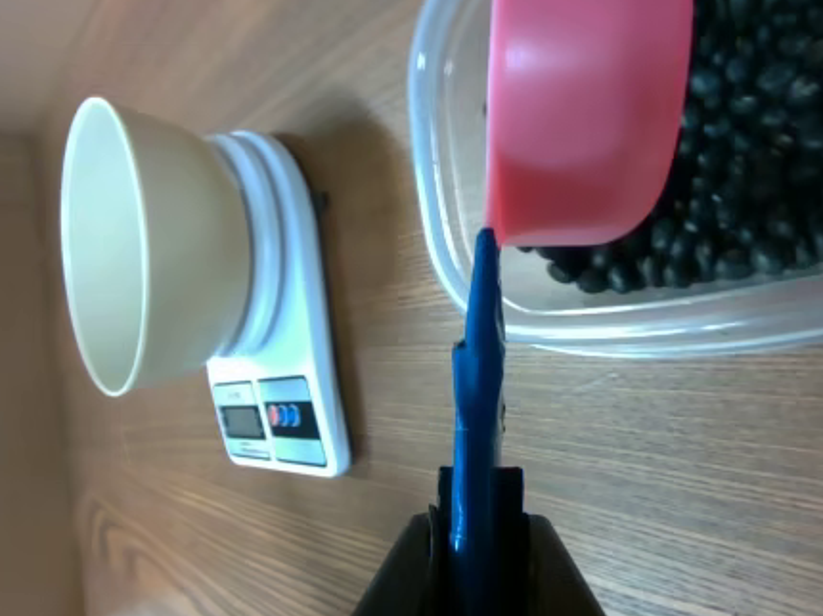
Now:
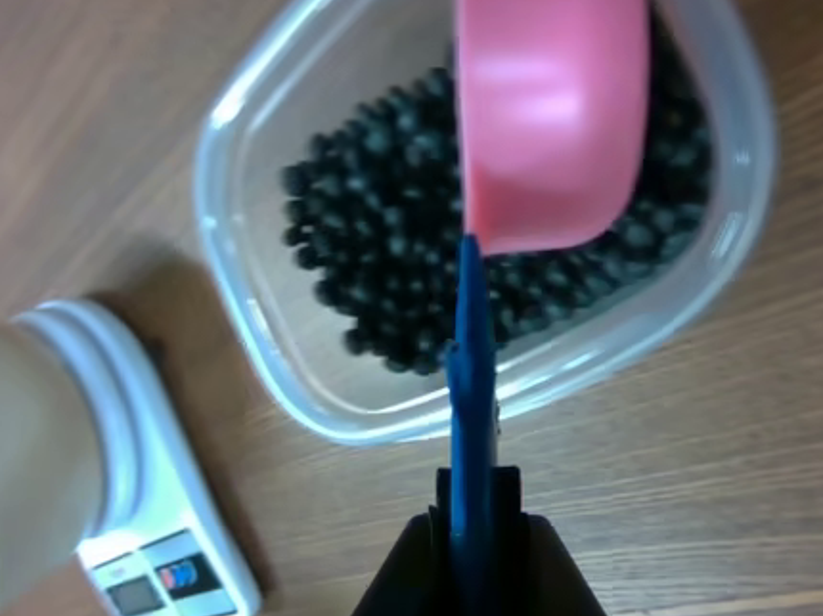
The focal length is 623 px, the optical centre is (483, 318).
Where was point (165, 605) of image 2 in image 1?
[265, 438]
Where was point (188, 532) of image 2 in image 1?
[303, 380]
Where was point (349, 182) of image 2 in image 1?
hidden
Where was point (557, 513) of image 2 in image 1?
[673, 483]
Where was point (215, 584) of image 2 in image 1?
[313, 434]
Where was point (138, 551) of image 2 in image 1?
[256, 383]
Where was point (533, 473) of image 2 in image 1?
[654, 432]
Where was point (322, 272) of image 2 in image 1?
hidden
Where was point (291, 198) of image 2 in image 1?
hidden
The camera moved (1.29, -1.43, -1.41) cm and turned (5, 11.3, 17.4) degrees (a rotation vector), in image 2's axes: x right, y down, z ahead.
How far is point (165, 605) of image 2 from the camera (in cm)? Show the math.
Same point in image 1: (265, 438)
Lens distortion: small
Corrected for the turn = (265, 438) rotated by (-5, -11.3, -17.4) degrees = (171, 596)
Disparity in y = 596 - 605 = -9 px, too small to triangulate
Depth by eye ~ 37.9 cm
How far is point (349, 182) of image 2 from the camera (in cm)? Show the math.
Same point in image 1: hidden, so can't triangulate
Depth by eye ~ 20.6 cm
